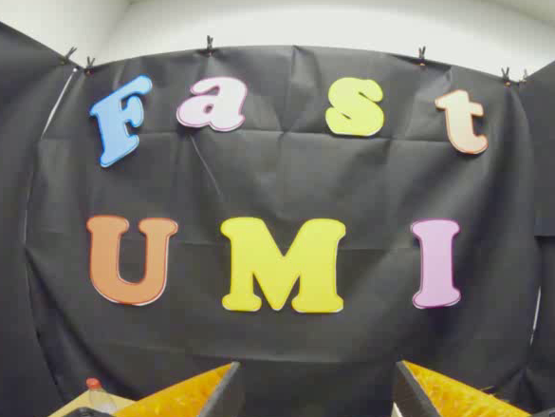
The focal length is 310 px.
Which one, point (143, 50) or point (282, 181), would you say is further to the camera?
point (143, 50)

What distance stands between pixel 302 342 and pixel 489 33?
181.2 cm

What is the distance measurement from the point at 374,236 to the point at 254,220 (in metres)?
0.354

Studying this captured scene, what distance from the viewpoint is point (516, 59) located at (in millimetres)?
980

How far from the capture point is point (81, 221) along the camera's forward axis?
894mm

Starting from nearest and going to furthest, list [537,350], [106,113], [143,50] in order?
[537,350] → [106,113] → [143,50]

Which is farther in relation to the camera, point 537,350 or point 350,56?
point 350,56

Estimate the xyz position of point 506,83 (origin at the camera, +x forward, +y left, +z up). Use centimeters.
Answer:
(95.9, -96.5, 68.1)

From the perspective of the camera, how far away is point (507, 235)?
2.665 feet

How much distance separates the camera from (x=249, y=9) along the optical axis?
1.141m

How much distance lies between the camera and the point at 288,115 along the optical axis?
971 mm

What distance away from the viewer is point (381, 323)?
79.4cm

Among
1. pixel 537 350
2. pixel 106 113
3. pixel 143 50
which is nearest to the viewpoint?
pixel 537 350

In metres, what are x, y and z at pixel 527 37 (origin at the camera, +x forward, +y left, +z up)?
(0.988, -1.302, 1.180)

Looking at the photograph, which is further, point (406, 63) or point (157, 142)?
point (406, 63)

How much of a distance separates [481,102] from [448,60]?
0.271 m

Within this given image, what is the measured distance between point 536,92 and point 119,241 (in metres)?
1.676

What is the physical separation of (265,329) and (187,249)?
0.346 metres

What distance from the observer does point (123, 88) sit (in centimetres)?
102.2

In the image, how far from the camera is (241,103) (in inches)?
38.87

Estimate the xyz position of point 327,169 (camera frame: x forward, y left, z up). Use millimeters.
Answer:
(915, -150, 137)

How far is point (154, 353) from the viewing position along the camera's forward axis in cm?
78.8

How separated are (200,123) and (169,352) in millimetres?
832
